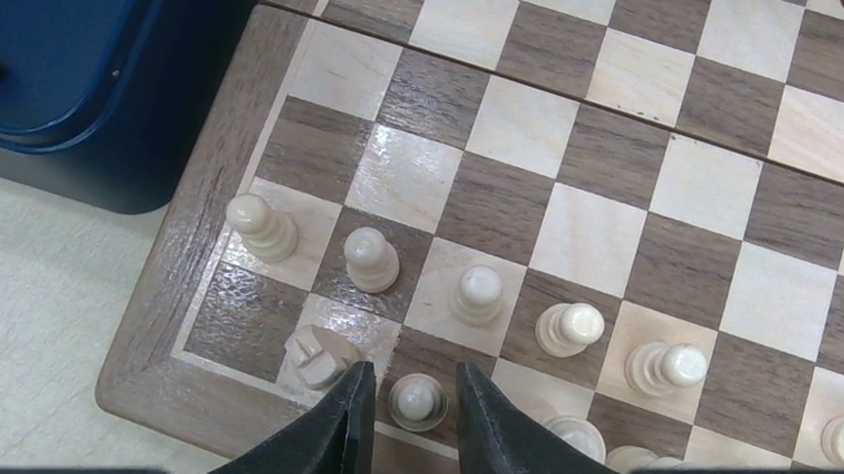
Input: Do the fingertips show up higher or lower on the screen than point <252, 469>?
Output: higher
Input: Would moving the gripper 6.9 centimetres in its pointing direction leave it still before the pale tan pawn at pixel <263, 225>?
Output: no
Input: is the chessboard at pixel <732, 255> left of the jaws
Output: no
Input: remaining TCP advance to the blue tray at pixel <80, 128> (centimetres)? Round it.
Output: 5 centimetres
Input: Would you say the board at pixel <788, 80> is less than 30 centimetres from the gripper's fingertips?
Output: yes
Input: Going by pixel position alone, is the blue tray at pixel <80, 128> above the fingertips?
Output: yes
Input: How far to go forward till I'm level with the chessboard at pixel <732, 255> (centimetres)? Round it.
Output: 4 centimetres
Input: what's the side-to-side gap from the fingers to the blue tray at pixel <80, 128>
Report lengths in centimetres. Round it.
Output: left 9 centimetres
